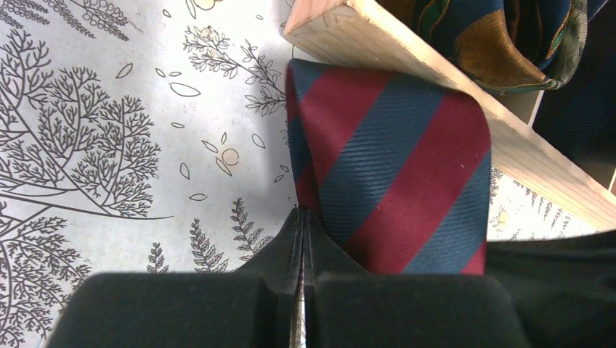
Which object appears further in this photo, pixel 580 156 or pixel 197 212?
pixel 580 156

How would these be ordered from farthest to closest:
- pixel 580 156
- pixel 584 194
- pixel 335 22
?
pixel 584 194 → pixel 580 156 → pixel 335 22

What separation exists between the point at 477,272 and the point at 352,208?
2.14 inches

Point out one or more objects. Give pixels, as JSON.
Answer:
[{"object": "striped tie", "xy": [392, 166]}]

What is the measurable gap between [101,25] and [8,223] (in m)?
0.074

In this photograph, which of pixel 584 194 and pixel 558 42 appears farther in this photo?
pixel 584 194

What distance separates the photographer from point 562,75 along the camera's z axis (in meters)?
0.111

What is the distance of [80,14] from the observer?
103 millimetres

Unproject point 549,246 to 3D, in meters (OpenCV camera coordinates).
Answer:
(0.097, 0.028, 0.125)

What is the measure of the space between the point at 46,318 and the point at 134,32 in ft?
0.355

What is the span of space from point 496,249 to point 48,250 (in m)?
0.172

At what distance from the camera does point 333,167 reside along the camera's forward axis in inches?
4.37

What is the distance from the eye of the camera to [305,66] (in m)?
0.123

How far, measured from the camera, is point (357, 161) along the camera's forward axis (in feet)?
0.358

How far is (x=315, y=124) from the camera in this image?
0.112m

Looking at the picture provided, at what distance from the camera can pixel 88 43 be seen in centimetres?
10.5

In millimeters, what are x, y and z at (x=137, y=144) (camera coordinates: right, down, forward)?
(-65, -12, 117)

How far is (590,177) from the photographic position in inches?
7.25
